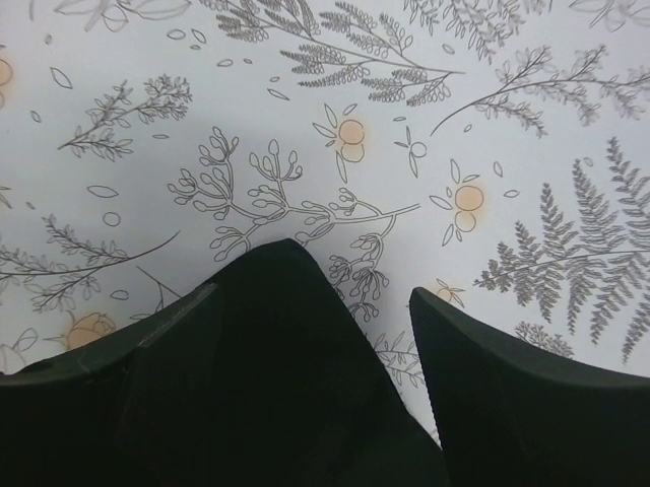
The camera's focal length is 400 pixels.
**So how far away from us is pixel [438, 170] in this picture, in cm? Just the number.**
16.7

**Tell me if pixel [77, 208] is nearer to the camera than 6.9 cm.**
No.

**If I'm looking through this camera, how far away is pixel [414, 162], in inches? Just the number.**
6.6

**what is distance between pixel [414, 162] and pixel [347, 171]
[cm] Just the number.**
2.9

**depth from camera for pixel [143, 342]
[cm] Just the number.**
9.1

